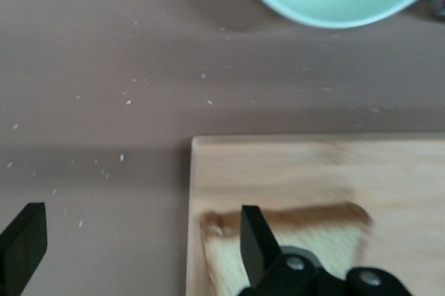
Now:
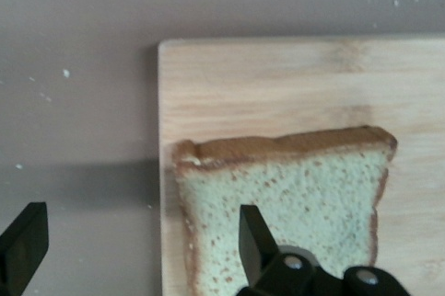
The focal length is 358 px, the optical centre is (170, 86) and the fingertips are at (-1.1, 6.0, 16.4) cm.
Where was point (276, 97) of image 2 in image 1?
[280, 182]
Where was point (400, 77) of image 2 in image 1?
[375, 168]
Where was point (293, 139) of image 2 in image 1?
[292, 213]
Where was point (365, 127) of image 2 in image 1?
[348, 204]
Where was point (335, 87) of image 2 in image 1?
[325, 175]
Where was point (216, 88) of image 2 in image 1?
[234, 174]
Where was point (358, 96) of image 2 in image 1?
[343, 181]
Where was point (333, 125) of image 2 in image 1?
[323, 202]
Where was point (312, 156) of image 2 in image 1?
[305, 228]
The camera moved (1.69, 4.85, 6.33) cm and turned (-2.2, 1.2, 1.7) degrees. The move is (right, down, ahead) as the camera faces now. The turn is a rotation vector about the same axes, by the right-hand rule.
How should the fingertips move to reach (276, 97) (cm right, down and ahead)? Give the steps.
In image 1: (280, 182)
Lens distortion: small
With the camera's turn undone = (280, 182) rotated by (2.2, -1.2, -1.7) degrees = (273, 164)
Disparity in y = 164 - 97 = 67 px
Pixels from centre = 164 - 86 = 78 px
Depth = (focal length * move down - pixels from centre * move ahead) / disparity = (358 * 4.85 - 78 * 6.33) / 67 = (1736.3 - 493.74) / 67 = 1242.56 / 67 = 18.5 cm
Right of the camera = (x - centre x) * depth / focal length = (276 - 170) * 18.5 / 358 = 5.5 cm
Down from the camera = (y - centre y) * depth / focal length = (97 - 86) * 18.5 / 358 = 0.6 cm
From the fingertips = (right, down, depth) - fingertips = (5.5, 0.6, 18.5) - (-1.1, 6.0, 16.4) = (6.6, -5.4, 2.1) cm
Is that point where the fingertips would close? no
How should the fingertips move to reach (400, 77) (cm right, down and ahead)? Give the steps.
In image 1: (375, 168)
Lens distortion: small
With the camera's turn undone = (375, 168) rotated by (2.2, -1.2, -1.7) degrees = (366, 147)
Disparity in y = 147 - 77 = 70 px
Pixels from centre = 147 - 86 = 61 px
Depth = (focal length * move down - pixels from centre * move ahead) / disparity = (358 * 4.85 - 61 * 6.33) / 70 = (1736.3 - 386.13) / 70 = 1350.17 / 70 = 19.3 cm
Right of the camera ≈ 12.6 cm
Down from the camera ≈ -0.5 cm
From the fingertips = (right, down, depth) - fingertips = (12.6, -0.5, 19.3) - (-1.1, 6.0, 16.4) = (13.7, -6.5, 2.9) cm
Is that point where the fingertips would close? no
